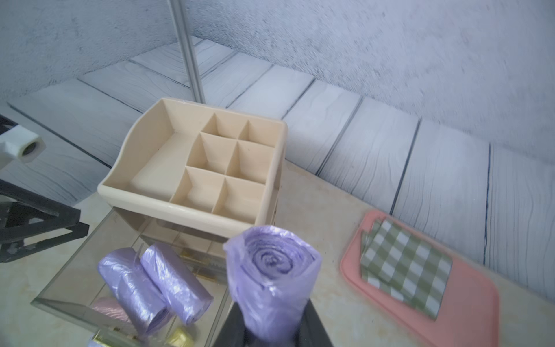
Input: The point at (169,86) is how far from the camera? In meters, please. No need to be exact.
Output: 0.63m.
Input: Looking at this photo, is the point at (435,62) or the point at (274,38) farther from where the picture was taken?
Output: The point at (274,38).
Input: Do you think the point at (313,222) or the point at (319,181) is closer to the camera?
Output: The point at (313,222).
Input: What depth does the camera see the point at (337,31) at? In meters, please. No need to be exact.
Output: 0.42m.
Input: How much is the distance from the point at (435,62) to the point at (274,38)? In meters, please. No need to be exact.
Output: 0.36m.
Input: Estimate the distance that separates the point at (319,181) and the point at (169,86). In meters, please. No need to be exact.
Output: 0.56m.
